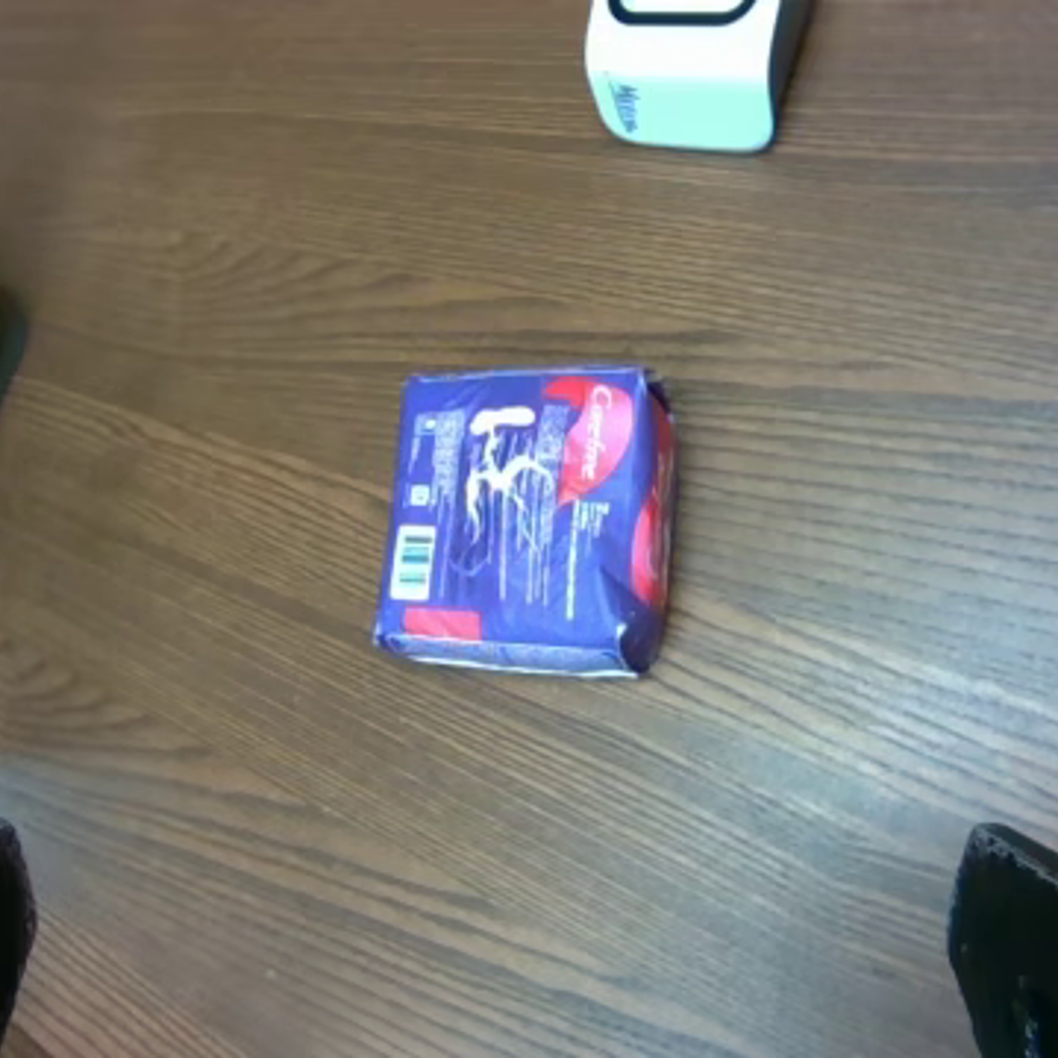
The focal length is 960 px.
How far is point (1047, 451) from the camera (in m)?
0.38
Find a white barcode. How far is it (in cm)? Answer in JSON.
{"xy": [412, 568], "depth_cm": 42.3}
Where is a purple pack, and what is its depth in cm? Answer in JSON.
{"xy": [536, 451], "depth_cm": 40.4}
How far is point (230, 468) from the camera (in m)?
0.56
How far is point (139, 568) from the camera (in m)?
0.57
